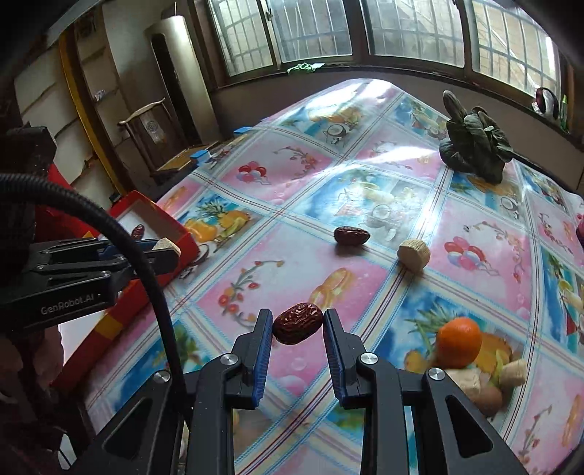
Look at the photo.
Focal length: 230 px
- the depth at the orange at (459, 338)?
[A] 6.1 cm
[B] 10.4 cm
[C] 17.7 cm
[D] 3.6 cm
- [B] 10.4 cm
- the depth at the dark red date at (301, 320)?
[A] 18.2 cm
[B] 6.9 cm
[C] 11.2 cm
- [C] 11.2 cm
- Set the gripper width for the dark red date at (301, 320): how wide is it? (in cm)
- 1.8 cm
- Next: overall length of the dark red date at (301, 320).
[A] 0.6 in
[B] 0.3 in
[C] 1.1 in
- [C] 1.1 in
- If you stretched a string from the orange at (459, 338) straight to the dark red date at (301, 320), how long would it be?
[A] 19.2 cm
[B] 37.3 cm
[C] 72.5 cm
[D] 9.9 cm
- [D] 9.9 cm
